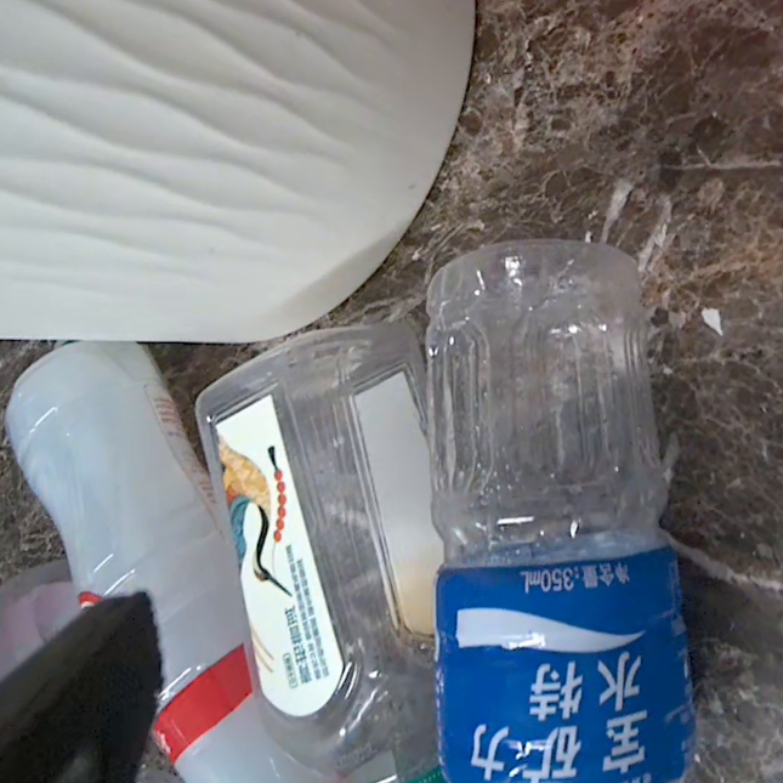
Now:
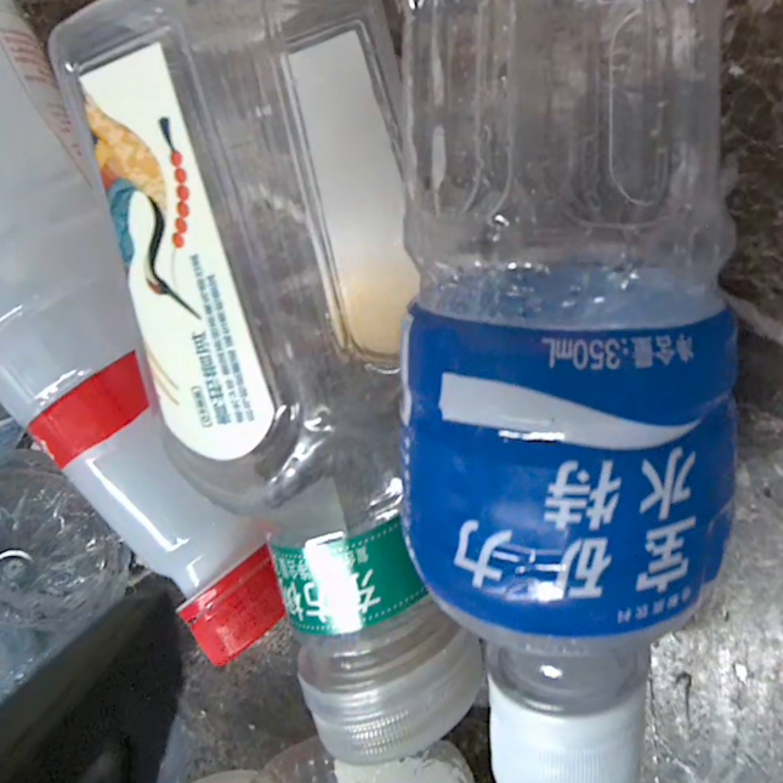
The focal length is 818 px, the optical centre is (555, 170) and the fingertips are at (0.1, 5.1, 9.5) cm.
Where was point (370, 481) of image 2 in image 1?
[418, 739]
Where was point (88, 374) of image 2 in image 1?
[202, 669]
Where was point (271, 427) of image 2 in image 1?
[341, 681]
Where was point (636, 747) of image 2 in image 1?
out of view
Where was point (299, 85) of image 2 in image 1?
[362, 418]
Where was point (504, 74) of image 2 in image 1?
[486, 391]
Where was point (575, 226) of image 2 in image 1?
[538, 488]
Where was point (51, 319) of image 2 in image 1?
[177, 624]
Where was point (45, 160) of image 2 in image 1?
[179, 495]
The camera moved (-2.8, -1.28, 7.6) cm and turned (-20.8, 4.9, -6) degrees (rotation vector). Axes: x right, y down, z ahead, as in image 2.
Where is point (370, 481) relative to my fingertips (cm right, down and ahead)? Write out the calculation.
In image 1: (418, 739)
Lens distortion: small, but non-square pixels can throw off triangulation
Estimated depth ≈ 17.2 cm
Right of the camera ≈ -3.9 cm
Down from the camera ≈ 6.1 cm
From the fingertips = (right, down, depth) − fingertips = (-3.9, 6.1, 17.2) − (0.1, 5.1, 9.5) = (-4.0, 1.0, 7.7) cm
Between the fingers? no
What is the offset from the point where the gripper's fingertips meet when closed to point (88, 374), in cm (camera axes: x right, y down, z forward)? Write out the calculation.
In image 1: (202, 669)
Lens distortion: small, but non-square pixels can throw off triangulation
Estimated depth ≈ 20.6 cm
Right of the camera ≈ -11.8 cm
Down from the camera ≈ 4.8 cm
From the fingertips = (right, down, depth) − fingertips = (-11.8, 4.8, 20.6) − (0.1, 5.1, 9.5) = (-11.9, -0.3, 11.1) cm
Between the fingers? no
